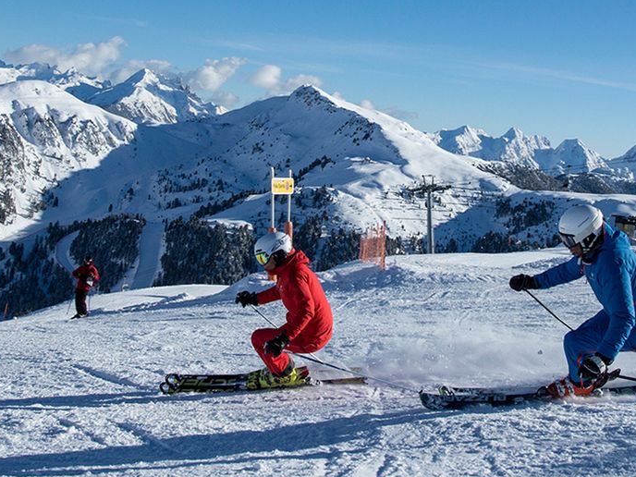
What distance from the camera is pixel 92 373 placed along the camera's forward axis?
9.10 m

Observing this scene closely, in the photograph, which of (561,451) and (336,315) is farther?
(336,315)

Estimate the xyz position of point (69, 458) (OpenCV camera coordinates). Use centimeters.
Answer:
(-200, 176, 565)

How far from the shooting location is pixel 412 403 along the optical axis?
273 inches

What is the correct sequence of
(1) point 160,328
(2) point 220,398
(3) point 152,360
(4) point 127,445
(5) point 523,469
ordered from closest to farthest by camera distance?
1. (5) point 523,469
2. (4) point 127,445
3. (2) point 220,398
4. (3) point 152,360
5. (1) point 160,328

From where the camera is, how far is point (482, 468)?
499cm

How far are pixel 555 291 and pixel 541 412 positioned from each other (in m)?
11.8

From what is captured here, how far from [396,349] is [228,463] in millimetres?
4353

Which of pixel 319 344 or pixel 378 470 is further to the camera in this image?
pixel 319 344

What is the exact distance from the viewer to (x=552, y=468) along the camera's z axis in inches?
193

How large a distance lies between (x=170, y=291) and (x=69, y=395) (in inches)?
1016

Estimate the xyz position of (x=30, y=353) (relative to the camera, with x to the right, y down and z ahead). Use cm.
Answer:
(-454, 182, 1102)

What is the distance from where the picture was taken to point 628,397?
21.4 feet

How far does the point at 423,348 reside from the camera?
9057 mm

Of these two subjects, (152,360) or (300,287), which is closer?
(300,287)

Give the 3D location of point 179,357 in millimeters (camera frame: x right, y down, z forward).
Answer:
(-1996, 1711, 10107)

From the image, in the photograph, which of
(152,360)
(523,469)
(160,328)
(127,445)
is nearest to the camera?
(523,469)

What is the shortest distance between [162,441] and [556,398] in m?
3.58

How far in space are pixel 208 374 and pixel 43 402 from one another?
1904mm

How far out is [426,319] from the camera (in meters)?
13.9

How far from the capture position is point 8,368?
9664 mm

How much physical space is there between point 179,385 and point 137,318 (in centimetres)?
988

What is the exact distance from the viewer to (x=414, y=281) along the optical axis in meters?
21.5
